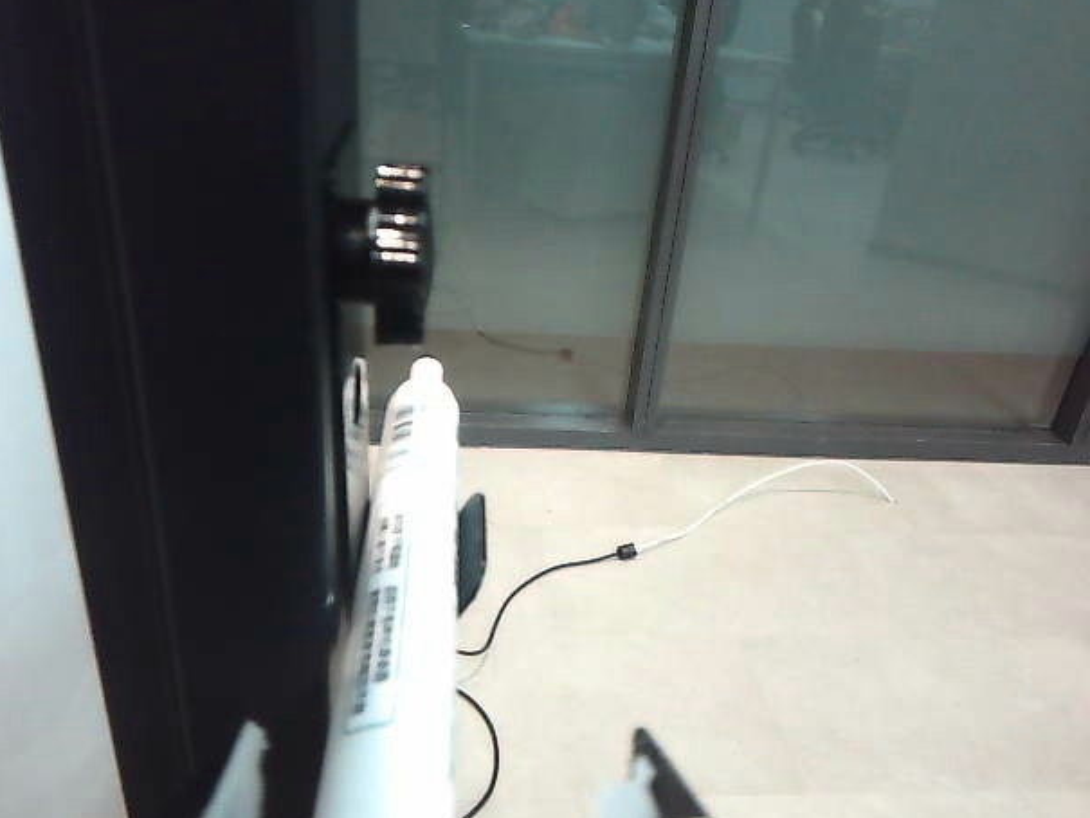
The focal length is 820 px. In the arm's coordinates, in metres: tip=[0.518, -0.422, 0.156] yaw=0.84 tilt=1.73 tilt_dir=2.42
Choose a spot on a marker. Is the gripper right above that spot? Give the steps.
Marker: pixel (399, 604)
Spot straight below the gripper: (447, 739)
Gap right in the picture ≈ -0.009 m
Gap up in the picture ≈ 0.016 m
Picture right, in the arm's axes = (cos(yaw), sin(yaw)) = (cos(0.84), sin(0.84)) = (0.667, 0.745)
Picture up, in the arm's axes = (-sin(yaw), cos(yaw)) = (-0.745, 0.667)
Move = gap right × picture right + gap up × picture up = -0.009 × (0.667, 0.745) + 0.016 × (-0.745, 0.667) = (-0.018, 0.004) m
New position = tip + move = (0.518, -0.422) + (-0.018, 0.004) = (0.500, -0.418) m
Length of the move = √((-0.018)² + 0.004²) = 0.018 m
Lined up (within 0.02 m)? 0.018 < 0.02, so yes
